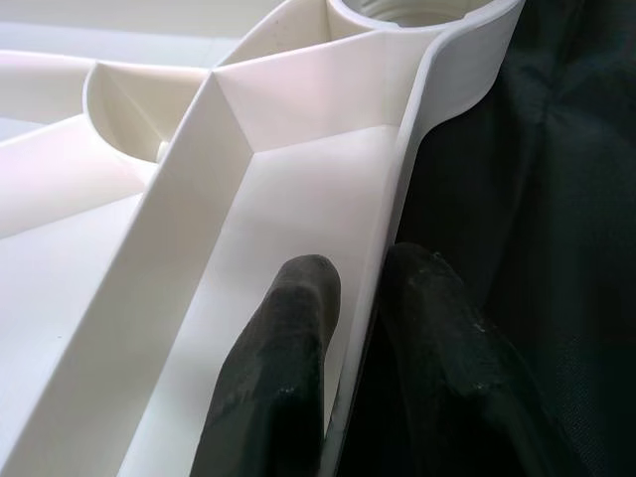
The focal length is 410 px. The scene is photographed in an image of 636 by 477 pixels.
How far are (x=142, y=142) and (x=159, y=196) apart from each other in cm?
4.0

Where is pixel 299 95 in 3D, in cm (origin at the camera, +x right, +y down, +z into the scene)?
(-0.8, -4.9, 13.8)

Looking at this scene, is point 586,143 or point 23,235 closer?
point 586,143

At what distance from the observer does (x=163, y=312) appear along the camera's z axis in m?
0.12

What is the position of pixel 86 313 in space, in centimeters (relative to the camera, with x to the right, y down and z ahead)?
(-5.7, 1.8, 9.6)

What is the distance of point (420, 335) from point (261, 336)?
26mm

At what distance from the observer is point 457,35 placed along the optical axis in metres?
0.11

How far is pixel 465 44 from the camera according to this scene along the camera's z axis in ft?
0.38

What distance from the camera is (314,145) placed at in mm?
156

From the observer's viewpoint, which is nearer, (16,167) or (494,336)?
(494,336)

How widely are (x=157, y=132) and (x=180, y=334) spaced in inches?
3.03

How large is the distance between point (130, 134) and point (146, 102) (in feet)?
0.04

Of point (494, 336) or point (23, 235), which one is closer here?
point (494, 336)

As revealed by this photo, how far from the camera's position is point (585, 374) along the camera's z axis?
9.4 cm

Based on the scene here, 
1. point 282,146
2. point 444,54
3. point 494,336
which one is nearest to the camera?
point 494,336

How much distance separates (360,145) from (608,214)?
81 millimetres

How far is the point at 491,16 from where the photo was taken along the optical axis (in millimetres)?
109

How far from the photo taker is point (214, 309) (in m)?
0.13

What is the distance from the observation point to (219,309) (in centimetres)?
12.9

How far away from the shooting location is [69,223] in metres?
0.17

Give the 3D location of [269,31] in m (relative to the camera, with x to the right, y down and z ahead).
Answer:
(-0.020, -0.078, 0.151)

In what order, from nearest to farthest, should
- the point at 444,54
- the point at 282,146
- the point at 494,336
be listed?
the point at 494,336
the point at 444,54
the point at 282,146
